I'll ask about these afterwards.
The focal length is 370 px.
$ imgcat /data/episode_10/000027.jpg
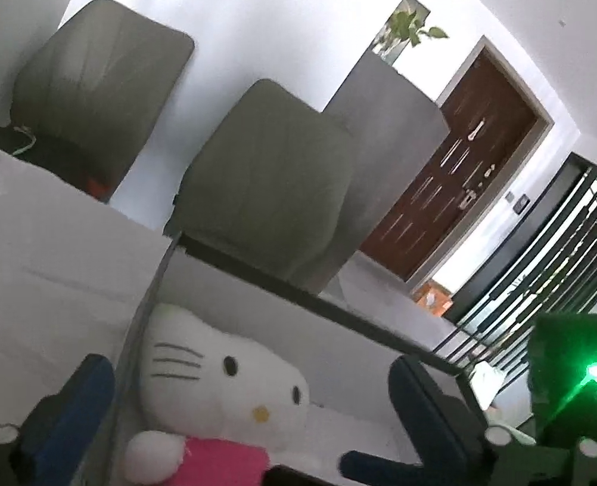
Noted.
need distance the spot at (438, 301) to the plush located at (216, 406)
3.30 meters.
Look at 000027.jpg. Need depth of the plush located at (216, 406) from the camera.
0.19 meters.
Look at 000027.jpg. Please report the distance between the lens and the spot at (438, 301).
3.17 meters.
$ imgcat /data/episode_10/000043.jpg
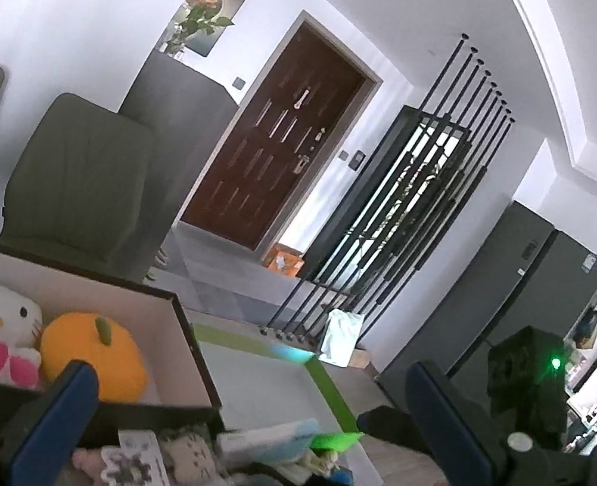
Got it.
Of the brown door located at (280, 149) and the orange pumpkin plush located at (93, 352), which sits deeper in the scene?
The brown door.
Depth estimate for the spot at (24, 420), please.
0.06 meters.
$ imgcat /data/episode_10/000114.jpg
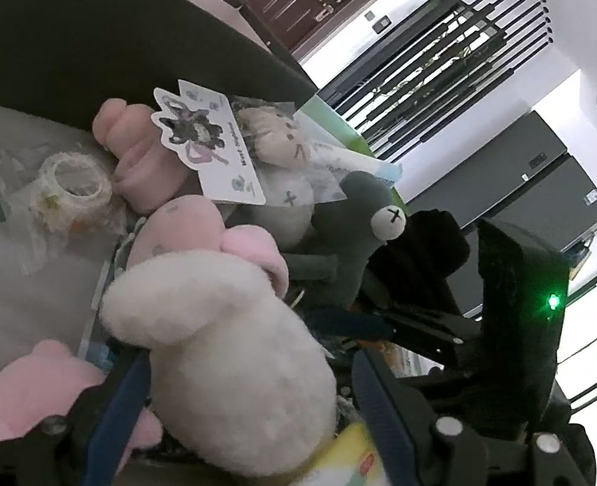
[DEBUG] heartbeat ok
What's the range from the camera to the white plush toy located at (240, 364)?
0.12 meters.
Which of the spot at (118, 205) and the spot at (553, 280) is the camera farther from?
The spot at (118, 205).
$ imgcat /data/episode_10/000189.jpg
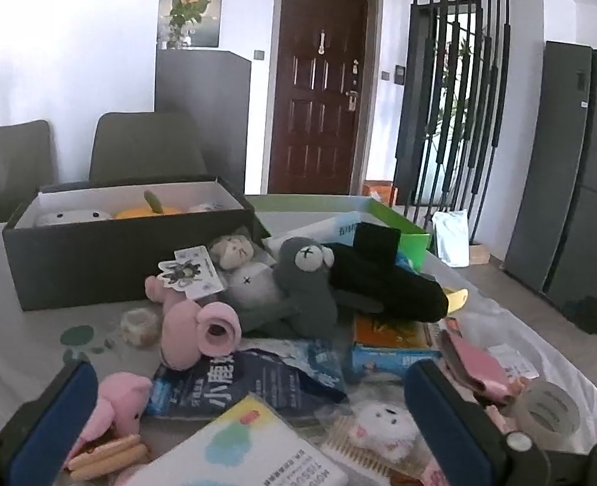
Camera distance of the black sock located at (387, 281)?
0.38 meters.
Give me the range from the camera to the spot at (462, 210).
2.58 meters.
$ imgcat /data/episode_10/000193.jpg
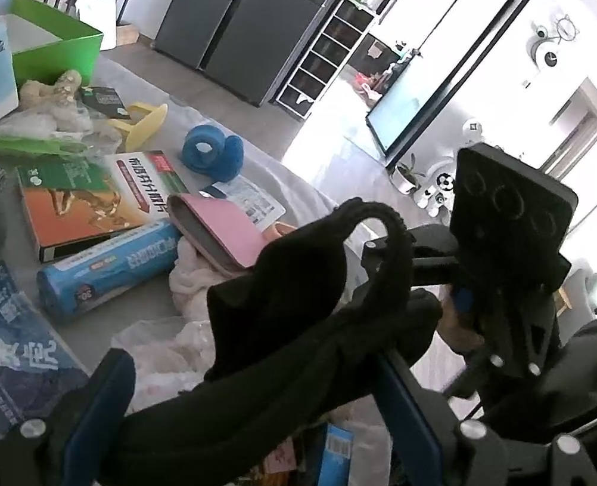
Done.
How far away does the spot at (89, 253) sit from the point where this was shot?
0.20 meters.
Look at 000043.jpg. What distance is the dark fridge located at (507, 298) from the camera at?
2.13 meters.
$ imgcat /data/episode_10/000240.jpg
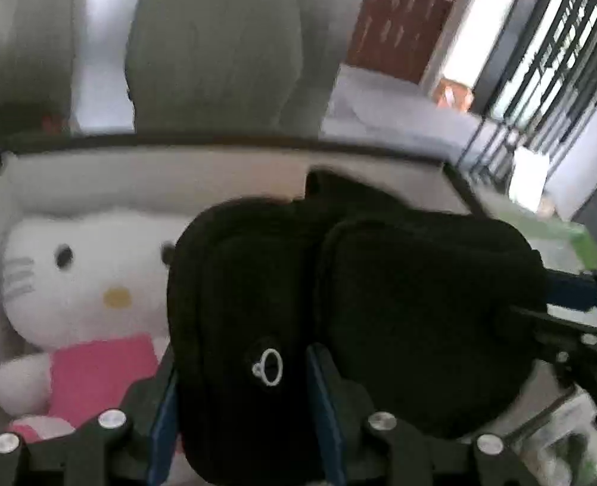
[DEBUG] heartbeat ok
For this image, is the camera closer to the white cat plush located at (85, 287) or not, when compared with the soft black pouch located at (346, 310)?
No.
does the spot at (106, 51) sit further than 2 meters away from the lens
No.
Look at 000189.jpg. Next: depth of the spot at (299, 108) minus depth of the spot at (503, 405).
2.83 meters.
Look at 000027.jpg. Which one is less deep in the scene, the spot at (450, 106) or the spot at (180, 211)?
The spot at (180, 211).
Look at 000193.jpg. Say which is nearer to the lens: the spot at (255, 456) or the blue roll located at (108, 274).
The spot at (255, 456).
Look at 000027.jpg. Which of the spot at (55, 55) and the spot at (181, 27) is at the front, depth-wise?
The spot at (55, 55).
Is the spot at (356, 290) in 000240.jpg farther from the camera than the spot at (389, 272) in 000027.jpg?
No.
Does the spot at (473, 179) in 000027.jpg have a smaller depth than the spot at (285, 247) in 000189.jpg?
No.
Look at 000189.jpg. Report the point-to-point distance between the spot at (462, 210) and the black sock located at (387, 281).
2.50 meters.
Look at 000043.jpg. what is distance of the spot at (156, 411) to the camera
0.29 meters.
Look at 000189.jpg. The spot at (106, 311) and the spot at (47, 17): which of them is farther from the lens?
The spot at (47, 17).
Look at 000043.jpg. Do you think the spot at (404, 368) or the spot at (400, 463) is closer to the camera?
The spot at (400, 463).
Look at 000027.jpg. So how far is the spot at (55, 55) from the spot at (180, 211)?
0.57 meters.
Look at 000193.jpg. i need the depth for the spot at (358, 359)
0.12 meters.
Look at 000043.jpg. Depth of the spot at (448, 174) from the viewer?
2.52 meters.
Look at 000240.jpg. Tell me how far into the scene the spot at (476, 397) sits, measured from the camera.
0.13 meters.
